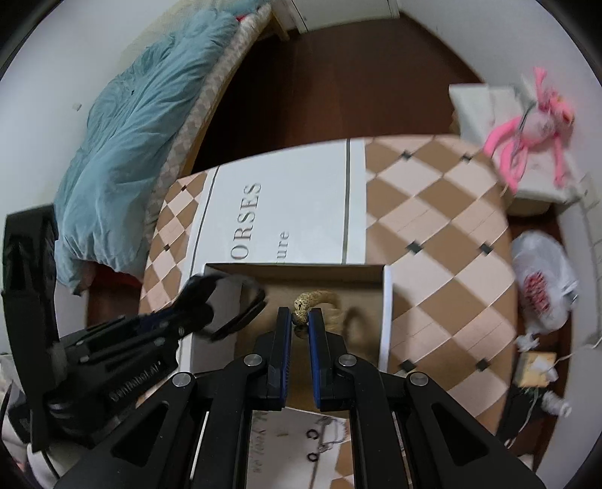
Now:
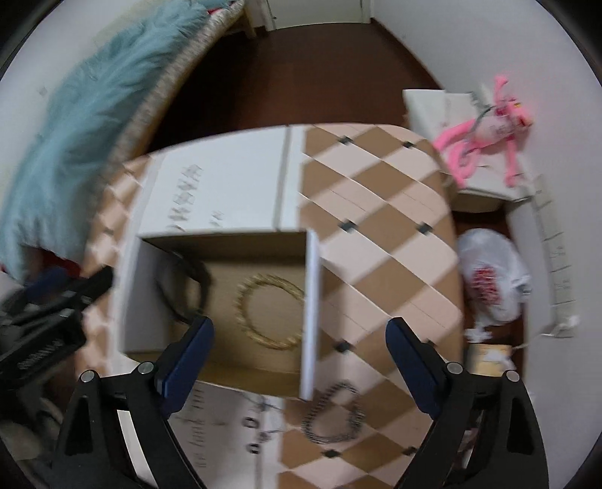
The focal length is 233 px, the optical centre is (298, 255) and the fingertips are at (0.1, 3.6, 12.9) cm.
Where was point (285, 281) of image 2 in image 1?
[349, 305]
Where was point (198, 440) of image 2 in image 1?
[259, 448]
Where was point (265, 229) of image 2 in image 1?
[338, 257]
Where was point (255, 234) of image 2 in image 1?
[328, 267]
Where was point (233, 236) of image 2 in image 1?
[305, 267]
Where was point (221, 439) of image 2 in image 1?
[281, 448]
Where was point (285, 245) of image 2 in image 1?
[355, 273]
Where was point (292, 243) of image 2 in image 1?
[363, 271]
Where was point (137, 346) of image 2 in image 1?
[204, 365]
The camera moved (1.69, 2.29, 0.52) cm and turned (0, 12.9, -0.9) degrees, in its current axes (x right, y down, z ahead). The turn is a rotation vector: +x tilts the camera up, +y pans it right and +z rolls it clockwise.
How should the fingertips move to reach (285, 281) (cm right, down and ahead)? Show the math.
Same point in image 1: (349, 305)
Lens distortion: small
With the camera's turn undone = (349, 305) rotated by (0, -12.9, 0.9) degrees = (295, 304)
Shift in y = 304 - 281 = 23 px
Pixels from centre = 304 - 255 = 49 px
Depth = (focal length × move down - pixels from centre × move ahead) / shift = (233 × 2.29 - 49 × 0.52) / 23 = (533.57 - 25.48) / 23 = 508.09 / 23 = 22.1 cm
Right of the camera = (x - centre x) × depth / focal length = (285 - 298) × 22.1 / 233 = -1.2 cm
Down from the camera = (y - centre y) × depth / focal length = (281 - 255) × 22.1 / 233 = 2.5 cm
From the fingertips = (right, down, depth) - fingertips = (-1.2, 2.5, 22.1) - (0.1, 3.6, 12.9) = (-1.3, -1.1, 9.2) cm
Would closing now pinch that exact spot? no
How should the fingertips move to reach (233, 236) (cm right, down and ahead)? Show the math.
Same point in image 1: (305, 267)
Lens distortion: small
With the camera's turn undone = (305, 267) rotated by (0, -12.9, 0.9) degrees = (252, 267)
Shift in y = 267 - 236 = 31 px
Pixels from centre = 267 - 255 = 12 px
Depth = (focal length × move down - pixels from centre × move ahead) / shift = (233 × 2.29 - 12 × 0.52) / 31 = (533.57 - 6.24) / 31 = 527.33 / 31 = 17.0 cm
Right of the camera ≈ -4.9 cm
Down from the camera ≈ -1.5 cm
From the fingertips = (right, down, depth) - fingertips = (-4.9, -1.5, 17.0) - (0.1, 3.6, 12.9) = (-5.0, -5.1, 4.1) cm
Would closing now pinch that exact spot? no
